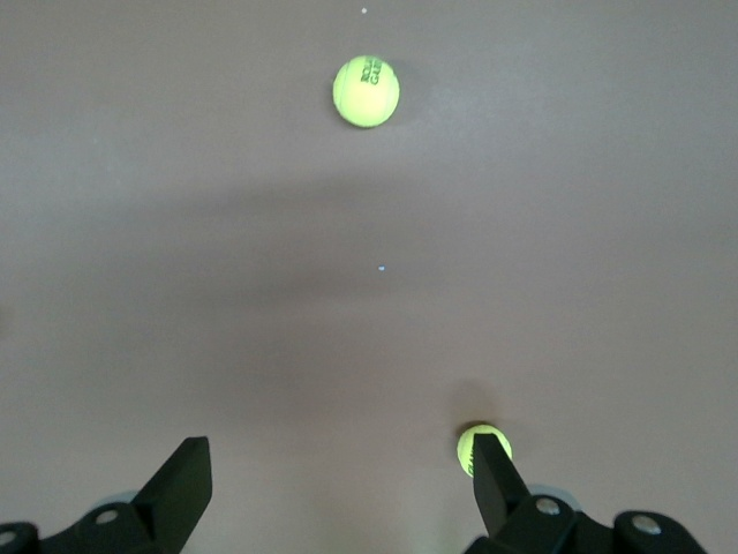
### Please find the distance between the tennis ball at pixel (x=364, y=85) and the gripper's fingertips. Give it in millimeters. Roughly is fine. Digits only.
364

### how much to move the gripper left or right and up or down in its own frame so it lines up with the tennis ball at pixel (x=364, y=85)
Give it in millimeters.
right by 7 and up by 214

